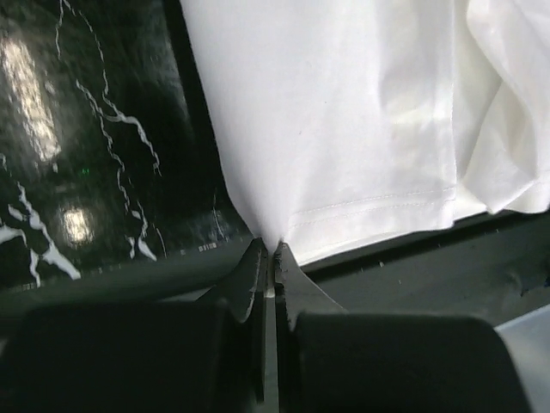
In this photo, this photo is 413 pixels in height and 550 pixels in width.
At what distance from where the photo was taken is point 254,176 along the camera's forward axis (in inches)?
5.74

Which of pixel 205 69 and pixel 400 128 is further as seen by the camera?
pixel 400 128

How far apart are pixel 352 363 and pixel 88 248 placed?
0.489ft

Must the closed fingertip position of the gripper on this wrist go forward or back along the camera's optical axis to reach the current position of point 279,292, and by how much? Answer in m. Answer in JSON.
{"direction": "back", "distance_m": 0.058}

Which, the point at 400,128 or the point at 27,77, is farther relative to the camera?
the point at 400,128

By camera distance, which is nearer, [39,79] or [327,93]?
[39,79]

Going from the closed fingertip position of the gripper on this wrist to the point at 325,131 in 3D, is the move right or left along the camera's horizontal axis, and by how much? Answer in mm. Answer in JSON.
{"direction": "right", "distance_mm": 24}

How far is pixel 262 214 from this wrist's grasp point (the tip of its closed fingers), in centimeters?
1.8

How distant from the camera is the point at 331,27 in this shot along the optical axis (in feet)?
0.459

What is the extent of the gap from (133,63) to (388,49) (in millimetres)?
110

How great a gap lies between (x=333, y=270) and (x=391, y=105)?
10.5 cm

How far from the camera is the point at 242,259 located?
121 millimetres

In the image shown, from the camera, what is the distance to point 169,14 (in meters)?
0.123

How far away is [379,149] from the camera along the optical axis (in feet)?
0.543

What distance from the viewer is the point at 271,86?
0.454ft

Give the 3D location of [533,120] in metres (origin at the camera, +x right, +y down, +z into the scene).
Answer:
(0.136, -0.047, 0.175)

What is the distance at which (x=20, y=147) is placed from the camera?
0.123 meters

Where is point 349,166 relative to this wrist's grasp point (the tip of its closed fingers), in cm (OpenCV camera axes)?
(3.8, -4.0, 1.4)

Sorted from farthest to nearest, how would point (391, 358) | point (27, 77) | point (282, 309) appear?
1. point (27, 77)
2. point (282, 309)
3. point (391, 358)

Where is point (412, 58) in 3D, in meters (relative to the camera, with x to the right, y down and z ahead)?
(0.064, -0.071, 0.156)

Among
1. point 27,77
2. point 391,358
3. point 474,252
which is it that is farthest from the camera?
point 474,252

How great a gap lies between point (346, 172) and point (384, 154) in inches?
0.86

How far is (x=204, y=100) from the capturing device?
141 millimetres

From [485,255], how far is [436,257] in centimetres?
5.6

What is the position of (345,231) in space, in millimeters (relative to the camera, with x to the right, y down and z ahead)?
(36, 11, 172)

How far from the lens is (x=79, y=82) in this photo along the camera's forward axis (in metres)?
0.121

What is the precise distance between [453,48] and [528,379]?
1.433ft
